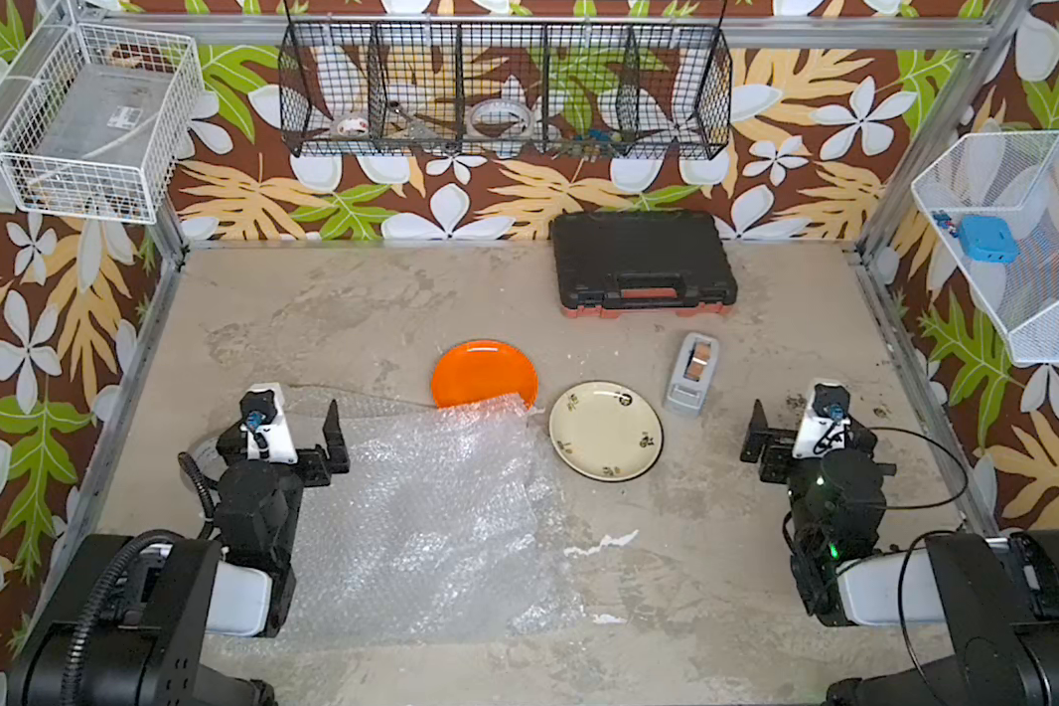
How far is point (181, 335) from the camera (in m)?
1.121
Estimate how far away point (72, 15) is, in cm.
90.6
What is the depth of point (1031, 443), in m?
0.903
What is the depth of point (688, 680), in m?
0.810
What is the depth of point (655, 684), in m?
0.810
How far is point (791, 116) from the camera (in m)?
1.077
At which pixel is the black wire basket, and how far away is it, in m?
(377, 77), 0.982 m
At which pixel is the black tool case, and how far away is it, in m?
(607, 263), 1.176 m
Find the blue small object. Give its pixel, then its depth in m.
(991, 238), 0.874 m
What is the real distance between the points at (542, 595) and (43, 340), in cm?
68.5
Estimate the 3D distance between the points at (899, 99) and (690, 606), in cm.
77.1
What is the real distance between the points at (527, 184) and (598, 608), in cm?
64.7
